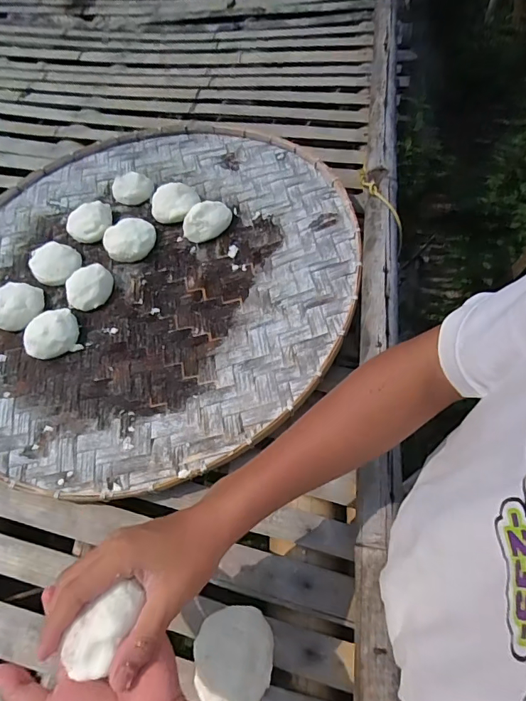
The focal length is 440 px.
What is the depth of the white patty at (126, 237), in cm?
75.4
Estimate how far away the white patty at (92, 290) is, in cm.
71.5
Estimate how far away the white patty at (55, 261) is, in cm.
75.2
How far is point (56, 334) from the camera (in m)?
0.658
